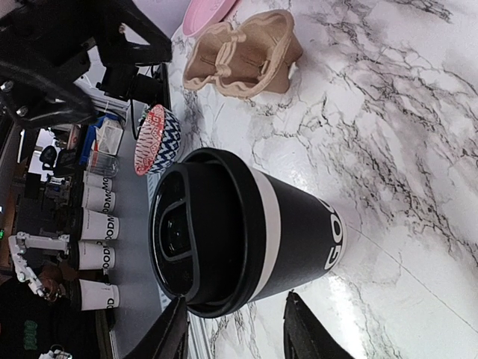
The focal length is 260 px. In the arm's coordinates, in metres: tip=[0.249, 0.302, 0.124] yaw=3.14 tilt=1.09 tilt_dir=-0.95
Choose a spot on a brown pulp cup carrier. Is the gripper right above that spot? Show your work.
Brown pulp cup carrier: at (248, 60)
Where the gripper would land: (250, 306)
Error right in the image ≈ -0.072 m
Error up in the image ≈ 0.245 m
Image right, in the arm's axes = (cos(yaw), sin(yaw)) = (cos(3.14), sin(3.14)) = (-1.000, 0.002)
Image up, in the arm's axes = (-sin(yaw), cos(yaw)) = (-0.002, -1.000)
Move = error right × image right + error up × image up = -0.072 × (-1.000, 0.002) + 0.245 × (-0.002, -1.000) = (0.072, -0.245) m
New position = tip + move = (0.249, 0.302) + (0.072, -0.245) = (0.321, 0.057) m
Distance to move = √(0.072² + (-0.245)²) = 0.255 m
Lined up (within 0.02 m)? 0.255 ≥ 0.02, so no
